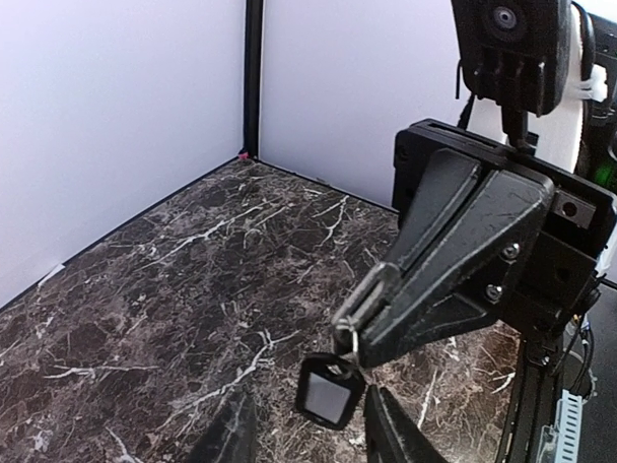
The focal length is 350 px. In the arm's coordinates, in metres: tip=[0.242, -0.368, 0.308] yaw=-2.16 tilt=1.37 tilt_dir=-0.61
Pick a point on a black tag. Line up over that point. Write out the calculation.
Black tag: at (330, 382)
Going straight down, the gripper lands at: (310, 411)
Error right in the picture ~ 0.005 m
Error up in the picture ~ 0.005 m
Picture right, in the arm's axes = (cos(yaw), sin(yaw)) = (cos(-2.16), sin(-2.16)) = (-0.556, -0.831)
Picture up, in the arm's axes = (-sin(yaw), cos(yaw)) = (0.831, -0.556)
Move = error right * picture right + error up * picture up = 0.005 * (-0.556, -0.831) + 0.005 * (0.831, -0.556) = (0.001, -0.007) m
Goal = tip + move = (0.242, -0.368) + (0.001, -0.007) = (0.243, -0.375) m
Length of the move = sqrt(0.001**2 + (-0.007)**2) = 0.007 m
Lined up before the move (within 0.02 m)? 0.007 < 0.02, so yes
